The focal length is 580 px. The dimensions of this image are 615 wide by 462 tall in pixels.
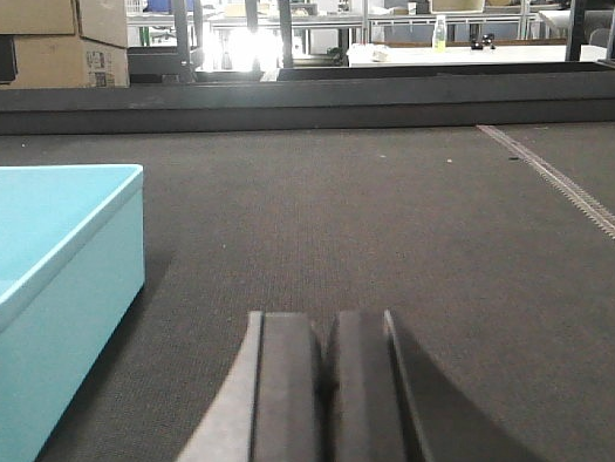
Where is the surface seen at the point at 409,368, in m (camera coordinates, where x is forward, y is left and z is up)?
(0.094, -0.016, -0.022)

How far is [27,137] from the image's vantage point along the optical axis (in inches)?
36.38

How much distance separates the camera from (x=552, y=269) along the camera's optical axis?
50.0 cm

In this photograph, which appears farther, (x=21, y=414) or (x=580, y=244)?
(x=580, y=244)

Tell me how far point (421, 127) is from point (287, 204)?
40.4cm

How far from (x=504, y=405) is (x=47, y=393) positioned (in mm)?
258

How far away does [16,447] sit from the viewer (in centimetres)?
30.4

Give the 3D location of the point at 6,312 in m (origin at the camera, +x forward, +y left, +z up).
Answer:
(0.272, 0.137, -0.037)

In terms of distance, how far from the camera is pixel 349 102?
961 mm

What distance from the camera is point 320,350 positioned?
0.102 meters

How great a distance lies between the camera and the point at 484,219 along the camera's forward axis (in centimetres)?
60.1

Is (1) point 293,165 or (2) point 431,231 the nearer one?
(2) point 431,231

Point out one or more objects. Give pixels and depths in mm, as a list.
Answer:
- seam strip (596, 213): 608 mm

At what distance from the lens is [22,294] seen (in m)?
0.285

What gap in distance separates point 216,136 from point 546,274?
0.592 metres

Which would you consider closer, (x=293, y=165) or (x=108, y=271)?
(x=108, y=271)

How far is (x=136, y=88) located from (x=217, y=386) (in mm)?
685

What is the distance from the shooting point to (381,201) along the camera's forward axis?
66.3cm
